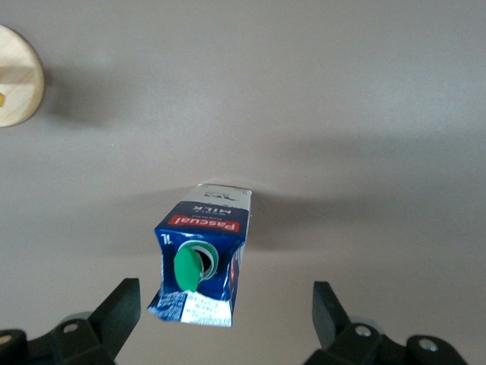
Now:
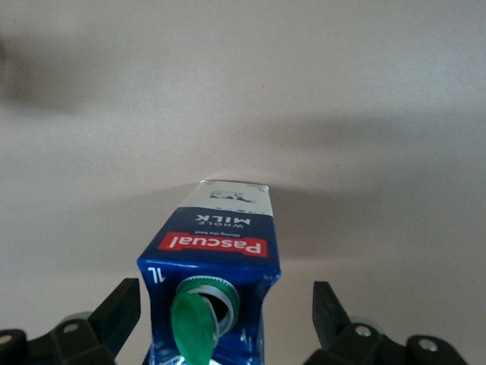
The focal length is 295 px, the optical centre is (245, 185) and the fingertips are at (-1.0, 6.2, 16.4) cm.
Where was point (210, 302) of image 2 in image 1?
[199, 255]
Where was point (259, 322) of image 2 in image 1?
[230, 271]
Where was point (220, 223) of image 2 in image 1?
[209, 212]
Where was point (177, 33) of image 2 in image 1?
[185, 70]
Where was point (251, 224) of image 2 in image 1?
[231, 213]
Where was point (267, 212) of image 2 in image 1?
[245, 207]
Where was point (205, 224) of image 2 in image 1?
[199, 212]
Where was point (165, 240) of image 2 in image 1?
[172, 219]
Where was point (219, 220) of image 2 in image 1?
[209, 210]
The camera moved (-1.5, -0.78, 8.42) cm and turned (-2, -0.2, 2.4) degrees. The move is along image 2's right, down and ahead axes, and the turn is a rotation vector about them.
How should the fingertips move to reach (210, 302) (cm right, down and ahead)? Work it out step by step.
In image 1: (199, 255)
Lens distortion: small
Without the rotation = (199, 255) rotated by (2, 0.2, -2.4) degrees = (203, 246)
Disparity in y = 246 − 302 = -56 px
Pixels from centre = 246 − 185 = 61 px
Depth = (focal length × move down − pixels from centre × move ahead) ÷ disparity = (295 × (-0.78) − 61 × 8.42) ÷ (-56) = (-230.1 − 513.62) ÷ (-56) = -743.72 ÷ (-56) = 13.3 cm
Right of the camera = (x − centre x) × depth ÷ focal length = (210 − 245) × 13.3 ÷ 295 = -1.6 cm
Down from the camera = (y − centre y) × depth ÷ focal length = (302 − 185) × 13.3 ÷ 295 = 5.3 cm
From the fingertips = (right, down, depth) − fingertips = (-1.6, 5.3, 13.3) − (-1.0, 6.2, 16.4) = (-0.6, -0.9, -3.1) cm
If I closed now, would that point be between the fingertips? maybe
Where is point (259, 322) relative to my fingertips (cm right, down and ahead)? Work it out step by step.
In image 1: (230, 271)
Lens distortion: small
Without the rotation = (230, 271) rotated by (2, 0.2, -2.4) degrees = (235, 260)
Disparity in y = 260 − 322 = -62 px
Pixels from centre = 260 − 185 = 75 px
Depth = (focal length × move down − pixels from centre × move ahead) ÷ disparity = (295 × (-0.78) − 75 × 8.42) ÷ (-62) = (-230.1 − 631.5) ÷ (-62) = -861.6 ÷ (-62) = 13.9 cm
Right of the camera = (x − centre x) × depth ÷ focal length = (259 − 245) × 13.9 ÷ 295 = 0.7 cm
Down from the camera = (y − centre y) × depth ÷ focal length = (322 − 185) × 13.9 ÷ 295 = 6.5 cm
From the fingertips = (right, down, depth) − fingertips = (0.7, 6.5, 13.9) − (-1.0, 6.2, 16.4) = (1.7, 0.3, -2.5) cm
If I closed now, would that point be between the fingertips? maybe
